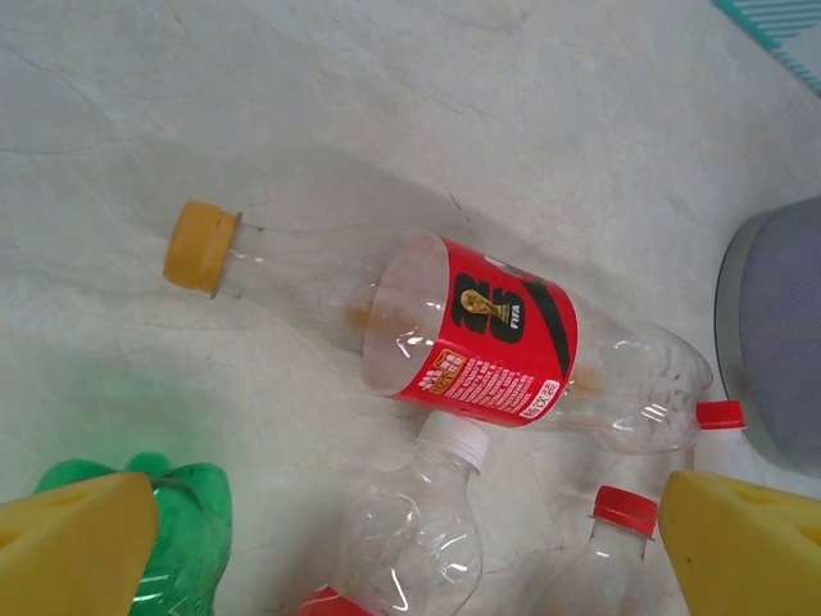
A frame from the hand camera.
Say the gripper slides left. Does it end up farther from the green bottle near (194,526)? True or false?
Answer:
False.
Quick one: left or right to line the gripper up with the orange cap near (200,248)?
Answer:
Left.
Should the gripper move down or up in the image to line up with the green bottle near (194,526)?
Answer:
Down.
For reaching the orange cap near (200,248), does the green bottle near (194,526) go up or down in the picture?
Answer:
Up.
